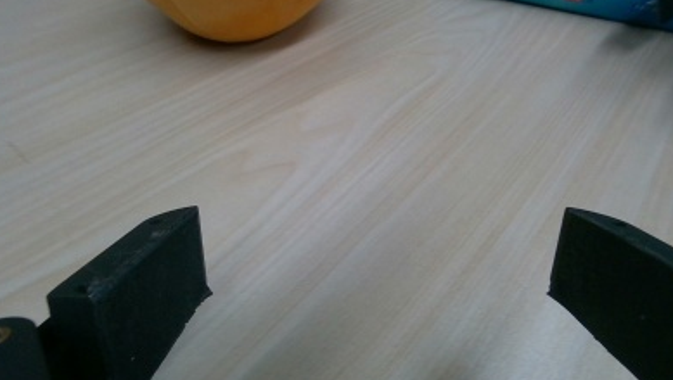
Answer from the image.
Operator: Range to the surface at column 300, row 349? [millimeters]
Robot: 120 mm
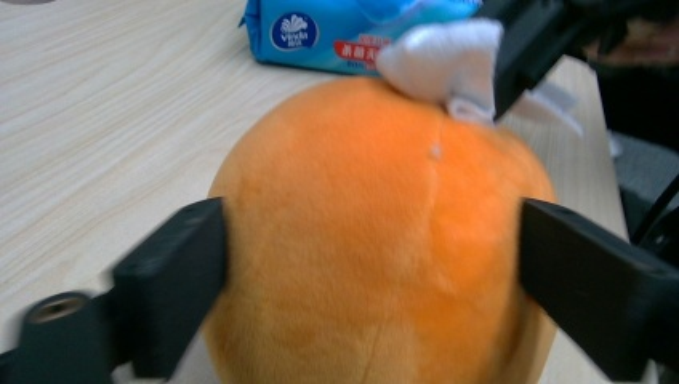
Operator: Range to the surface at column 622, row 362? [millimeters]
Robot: 61 mm
